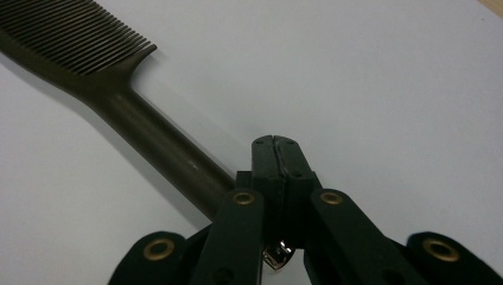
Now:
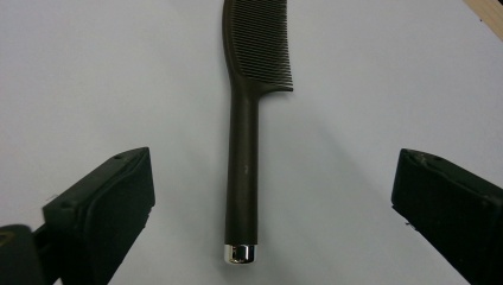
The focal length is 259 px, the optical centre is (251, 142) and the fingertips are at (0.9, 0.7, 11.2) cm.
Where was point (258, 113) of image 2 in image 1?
[142, 99]
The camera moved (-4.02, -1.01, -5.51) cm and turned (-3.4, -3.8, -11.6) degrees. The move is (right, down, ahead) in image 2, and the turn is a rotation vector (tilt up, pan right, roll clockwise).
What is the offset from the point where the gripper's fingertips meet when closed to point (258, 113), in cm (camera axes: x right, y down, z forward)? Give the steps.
Same point in image 1: (142, 99)
Lens distortion: small
With the camera's turn undone = (142, 99) rotated by (3.4, 3.8, 11.6) degrees = (172, 65)
Parallax in x = 172 - 258 = -86 px
Pixels from centre = 172 - 251 = -79 px
Depth = (focal length * move right - pixels from centre * move ahead) / parallax = (259 * (-4.02) - (-79) * (-5.51)) / (-86) = (-1041.18 - 435.29) / (-86) = -1476.47 / (-86) = 17.2 cm
Right of the camera = (x - centre x) * depth / focal length = (258 - 251) * 17.2 / 259 = 0.5 cm
Down from the camera = (y - centre y) * depth / focal length = (113 - 142) * 17.2 / 259 = -1.9 cm
From the fingertips = (right, down, depth) - fingertips = (0.5, -1.9, 17.2) - (0.9, 0.7, 11.2) = (-0.4, -2.6, 6.0) cm
Between the fingers? no
